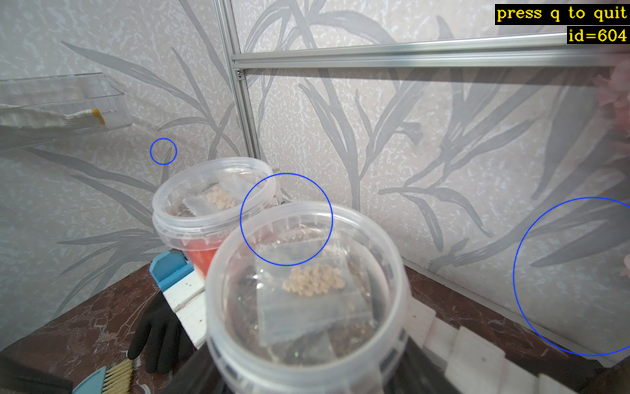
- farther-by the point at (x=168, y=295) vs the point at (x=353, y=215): 6.6 centimetres
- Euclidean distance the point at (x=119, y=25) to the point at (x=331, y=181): 55.2 centimetres
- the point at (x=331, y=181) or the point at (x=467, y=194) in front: the point at (x=467, y=194)
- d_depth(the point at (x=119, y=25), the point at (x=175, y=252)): 29.0 centimetres
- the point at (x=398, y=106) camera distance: 40.6 centimetres
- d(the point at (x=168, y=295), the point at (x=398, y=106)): 42.6 centimetres
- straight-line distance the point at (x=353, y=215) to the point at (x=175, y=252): 14.2 centimetres
